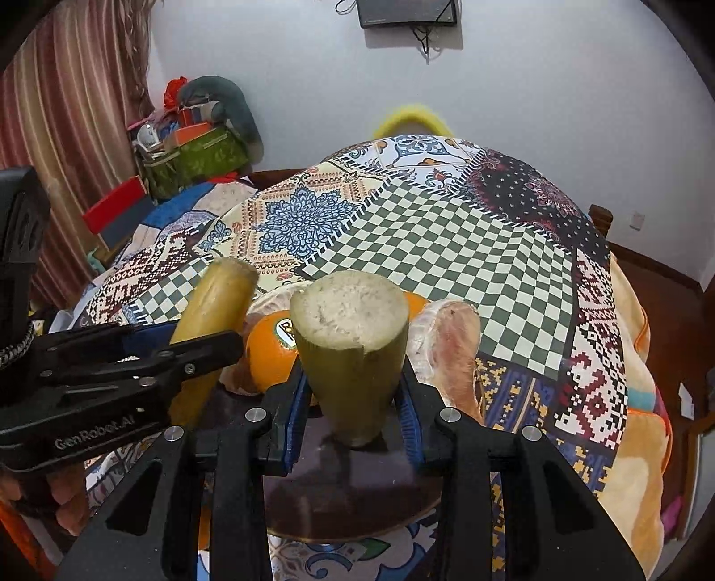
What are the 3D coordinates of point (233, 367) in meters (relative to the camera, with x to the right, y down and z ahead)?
(-0.082, 0.050, 0.181)

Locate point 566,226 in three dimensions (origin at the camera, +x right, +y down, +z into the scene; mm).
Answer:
(295, -95, 282)

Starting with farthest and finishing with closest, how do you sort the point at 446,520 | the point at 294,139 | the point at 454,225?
the point at 294,139 → the point at 454,225 → the point at 446,520

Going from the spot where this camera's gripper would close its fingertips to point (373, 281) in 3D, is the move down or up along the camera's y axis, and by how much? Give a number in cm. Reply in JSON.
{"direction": "up", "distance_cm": 4.1}

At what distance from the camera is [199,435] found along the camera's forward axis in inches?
2.63

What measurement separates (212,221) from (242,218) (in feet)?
0.142

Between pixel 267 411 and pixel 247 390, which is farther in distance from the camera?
pixel 247 390

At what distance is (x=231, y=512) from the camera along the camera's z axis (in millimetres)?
42

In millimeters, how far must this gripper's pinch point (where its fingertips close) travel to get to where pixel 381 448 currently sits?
51

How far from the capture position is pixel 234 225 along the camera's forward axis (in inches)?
13.84

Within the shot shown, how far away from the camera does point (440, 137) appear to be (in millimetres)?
409

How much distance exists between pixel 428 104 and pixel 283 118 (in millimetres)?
754

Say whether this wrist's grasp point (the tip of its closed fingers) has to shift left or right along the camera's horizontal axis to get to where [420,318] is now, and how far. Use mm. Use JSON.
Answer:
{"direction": "right", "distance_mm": 36}

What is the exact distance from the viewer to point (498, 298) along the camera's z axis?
21.2 cm

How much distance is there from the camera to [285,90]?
109.6 cm

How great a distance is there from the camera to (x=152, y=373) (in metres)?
0.084

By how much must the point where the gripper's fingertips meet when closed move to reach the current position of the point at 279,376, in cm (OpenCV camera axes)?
(-3.9, 0.7, 1.3)

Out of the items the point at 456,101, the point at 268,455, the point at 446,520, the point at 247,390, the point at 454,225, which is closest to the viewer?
the point at 446,520

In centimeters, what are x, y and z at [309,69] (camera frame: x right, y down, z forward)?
(-19.3, -108.0, 98.1)

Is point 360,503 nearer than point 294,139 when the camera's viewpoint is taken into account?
Yes

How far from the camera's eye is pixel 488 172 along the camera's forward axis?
348 mm

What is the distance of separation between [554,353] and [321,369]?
0.641 ft

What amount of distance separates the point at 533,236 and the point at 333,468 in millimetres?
309

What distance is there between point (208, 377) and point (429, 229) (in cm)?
26.0

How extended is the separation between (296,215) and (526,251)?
0.284m

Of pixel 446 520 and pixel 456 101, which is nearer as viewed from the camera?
pixel 446 520

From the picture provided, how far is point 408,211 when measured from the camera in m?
0.322
